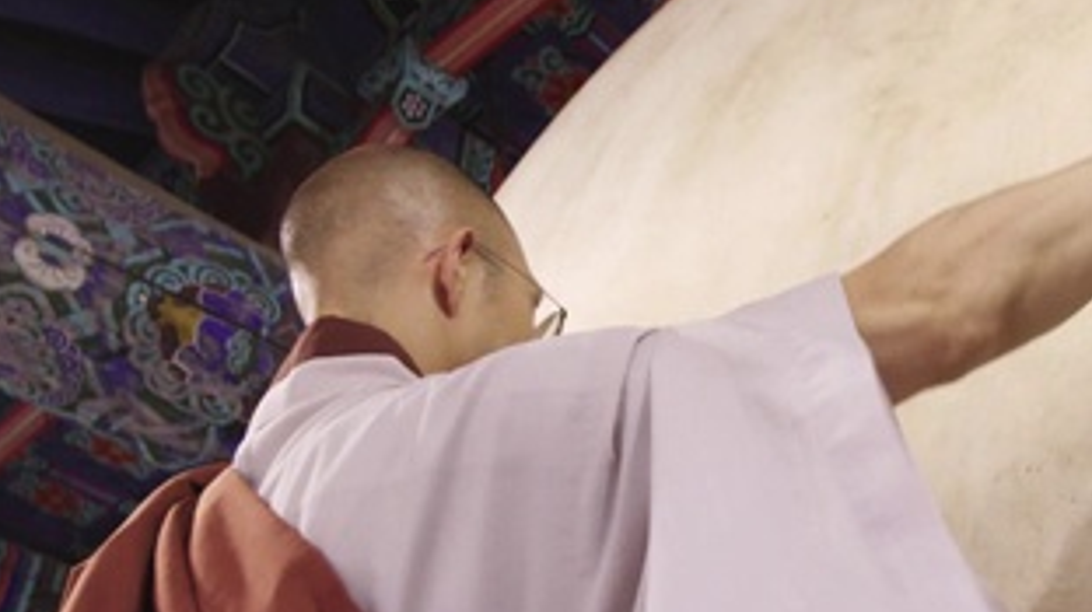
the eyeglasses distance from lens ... 2.09m
